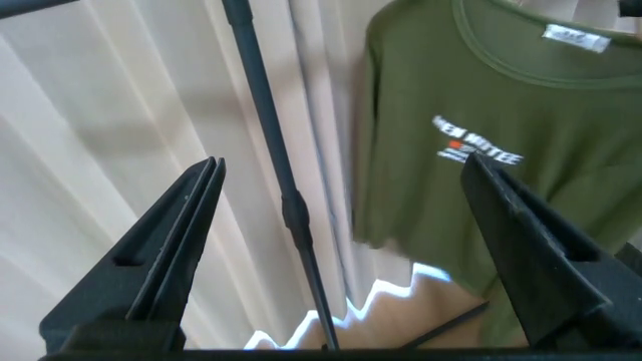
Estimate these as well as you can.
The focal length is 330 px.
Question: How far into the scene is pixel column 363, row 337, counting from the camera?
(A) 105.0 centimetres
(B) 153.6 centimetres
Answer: (A) 105.0 centimetres

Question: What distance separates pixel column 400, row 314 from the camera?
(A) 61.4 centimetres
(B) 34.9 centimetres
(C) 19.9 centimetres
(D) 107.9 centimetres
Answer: (D) 107.9 centimetres

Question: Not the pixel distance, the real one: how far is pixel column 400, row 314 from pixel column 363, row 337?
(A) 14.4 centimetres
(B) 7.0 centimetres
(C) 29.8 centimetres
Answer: (A) 14.4 centimetres

